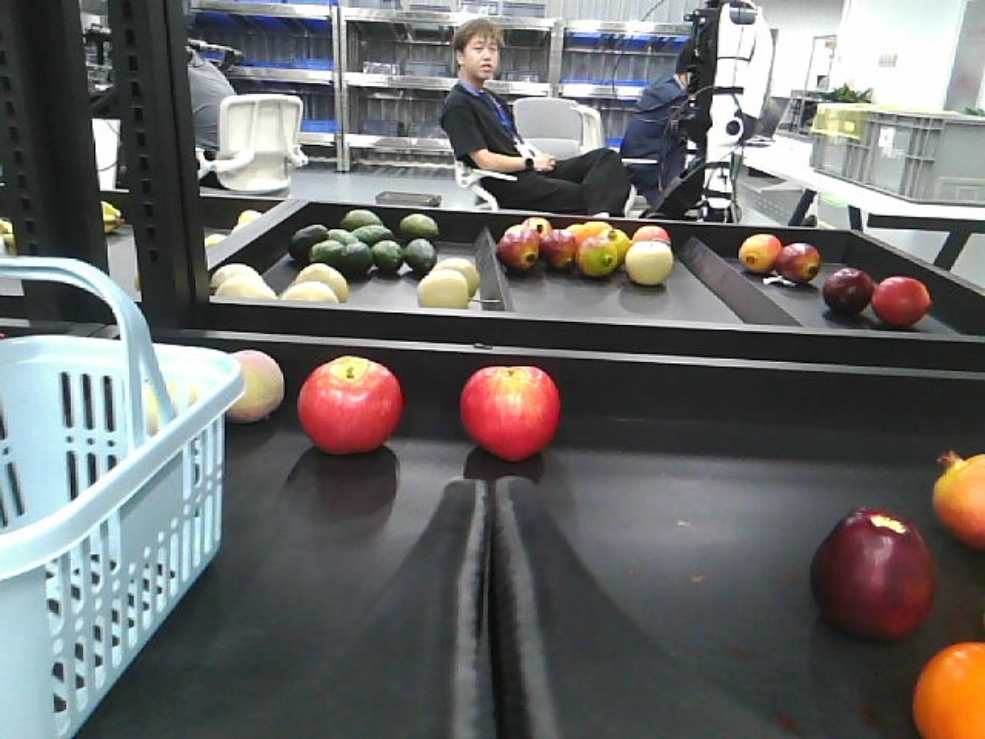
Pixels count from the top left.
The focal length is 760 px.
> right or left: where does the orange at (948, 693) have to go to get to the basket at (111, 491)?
left
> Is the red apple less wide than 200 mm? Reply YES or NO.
YES
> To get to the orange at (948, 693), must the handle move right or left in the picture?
right
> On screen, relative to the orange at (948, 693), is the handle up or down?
up
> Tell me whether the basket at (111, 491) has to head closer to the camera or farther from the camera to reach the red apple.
farther
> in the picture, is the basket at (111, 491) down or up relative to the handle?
down
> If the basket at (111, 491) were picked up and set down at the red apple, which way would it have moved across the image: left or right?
right
